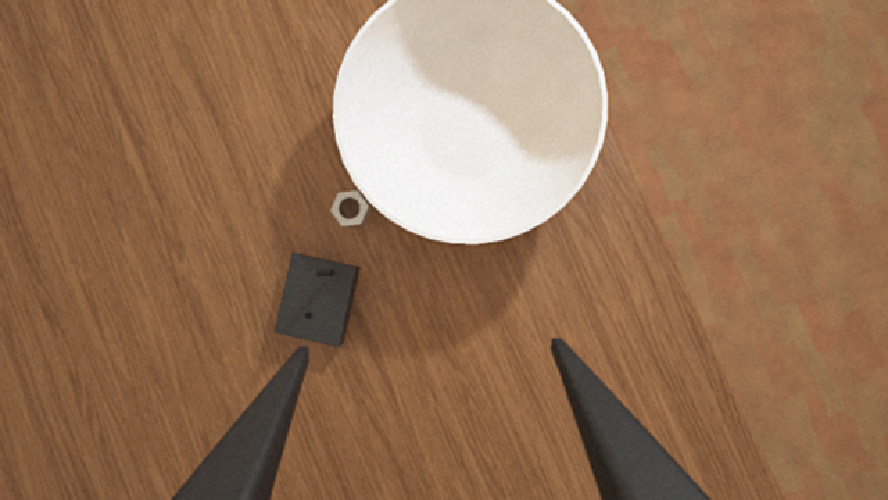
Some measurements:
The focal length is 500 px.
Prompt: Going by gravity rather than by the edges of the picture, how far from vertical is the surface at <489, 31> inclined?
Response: ~41°.

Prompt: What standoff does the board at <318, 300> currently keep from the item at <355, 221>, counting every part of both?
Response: ~2.8 centimetres.

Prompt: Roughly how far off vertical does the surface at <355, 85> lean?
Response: ~24°.

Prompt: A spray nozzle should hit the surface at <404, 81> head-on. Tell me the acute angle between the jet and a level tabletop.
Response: ~49°.

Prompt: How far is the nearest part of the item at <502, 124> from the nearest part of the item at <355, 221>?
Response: ~2.5 centimetres.

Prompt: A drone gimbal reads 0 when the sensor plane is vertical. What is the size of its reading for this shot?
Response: ~86°.

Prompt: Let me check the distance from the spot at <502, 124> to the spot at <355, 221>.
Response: ~13.6 centimetres.

